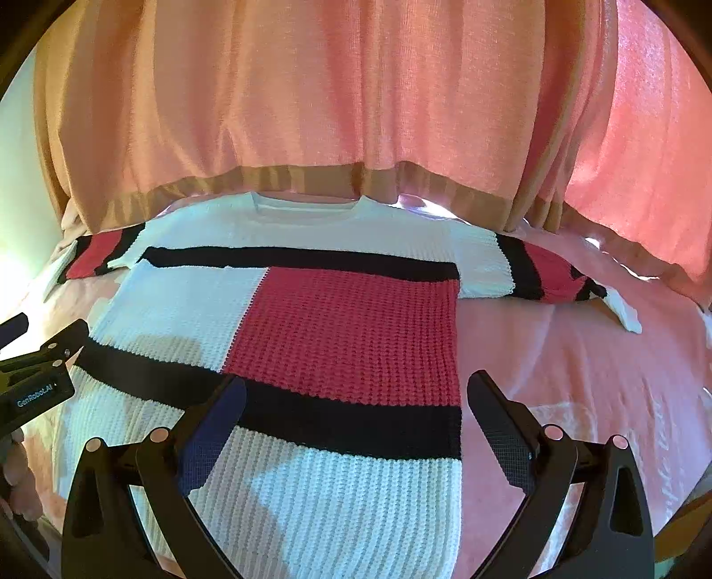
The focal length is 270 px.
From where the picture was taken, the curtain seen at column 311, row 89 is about 33 centimeters away.
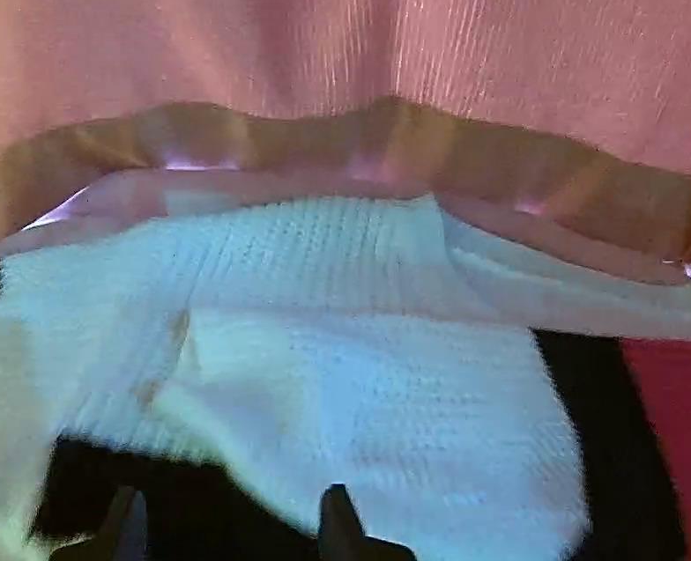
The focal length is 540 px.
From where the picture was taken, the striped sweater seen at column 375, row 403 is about 22 centimeters away.
